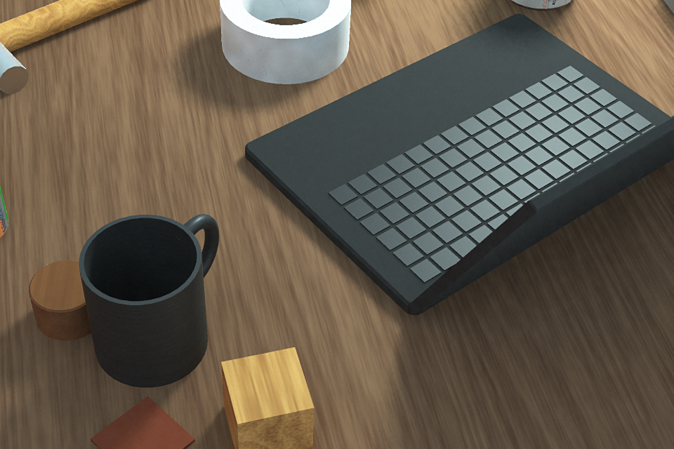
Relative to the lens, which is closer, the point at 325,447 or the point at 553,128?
the point at 325,447

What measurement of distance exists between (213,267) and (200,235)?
0.111ft

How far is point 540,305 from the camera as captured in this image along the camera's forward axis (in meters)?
0.82

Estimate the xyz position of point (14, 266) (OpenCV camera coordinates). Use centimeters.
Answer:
(-23.2, 3.0, 82.8)

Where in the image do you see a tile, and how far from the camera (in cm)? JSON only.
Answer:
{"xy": [143, 430], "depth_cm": 73.3}

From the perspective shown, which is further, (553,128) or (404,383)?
(553,128)

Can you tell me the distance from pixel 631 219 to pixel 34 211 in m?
0.45

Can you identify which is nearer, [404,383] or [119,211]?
[404,383]

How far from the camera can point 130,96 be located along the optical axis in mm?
961

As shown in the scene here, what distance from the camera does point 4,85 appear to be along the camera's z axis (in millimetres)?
947

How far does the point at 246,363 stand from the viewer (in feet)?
2.35

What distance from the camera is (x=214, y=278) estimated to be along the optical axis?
2.714ft

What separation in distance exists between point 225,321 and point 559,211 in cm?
24.2

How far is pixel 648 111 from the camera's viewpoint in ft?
3.13

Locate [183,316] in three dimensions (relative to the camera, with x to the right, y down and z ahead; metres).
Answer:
(-0.096, 0.058, 0.724)

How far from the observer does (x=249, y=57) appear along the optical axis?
0.97 m

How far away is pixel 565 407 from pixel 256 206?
27.7 centimetres

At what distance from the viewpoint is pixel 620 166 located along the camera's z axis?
2.279 ft
